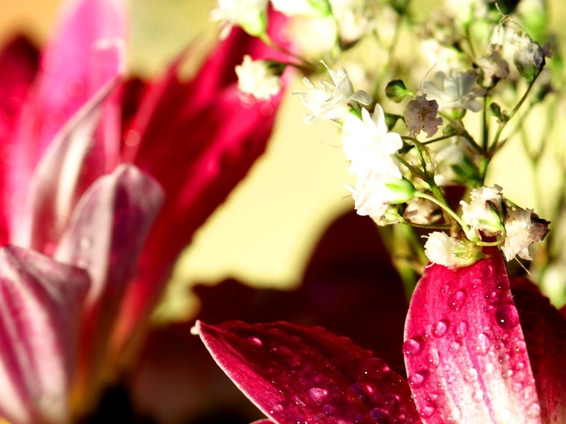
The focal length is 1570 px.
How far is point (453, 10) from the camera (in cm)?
12.6
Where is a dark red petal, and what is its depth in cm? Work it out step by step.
Pixel: (195, 153)
Edges: (124, 338), (274, 16)
Size in pixels = sqrt((274 - 124)**2 + (338 - 16)**2) = 355 px
Actual size ~ 3.3 cm
Depth = focal length * actual size / size in pixels = 1570 * 3.3 / 355 = 14.6 cm
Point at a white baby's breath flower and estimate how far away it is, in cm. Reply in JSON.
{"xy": [370, 145], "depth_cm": 11.0}
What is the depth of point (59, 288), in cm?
13.3
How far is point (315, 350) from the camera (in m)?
0.119
